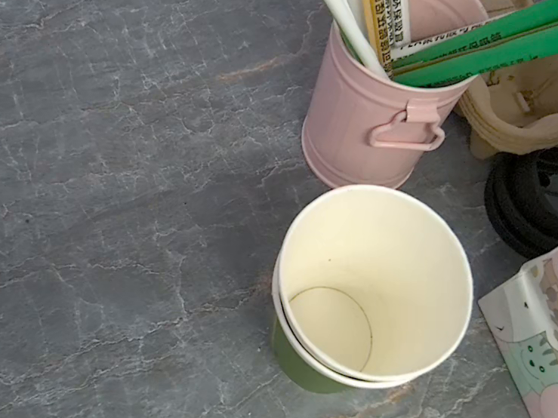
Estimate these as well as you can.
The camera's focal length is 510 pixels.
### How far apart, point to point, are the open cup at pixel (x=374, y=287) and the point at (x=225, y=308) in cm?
10.2 cm.

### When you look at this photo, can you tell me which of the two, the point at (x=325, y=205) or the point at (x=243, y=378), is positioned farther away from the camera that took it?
The point at (x=243, y=378).

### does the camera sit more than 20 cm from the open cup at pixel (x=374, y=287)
Yes.

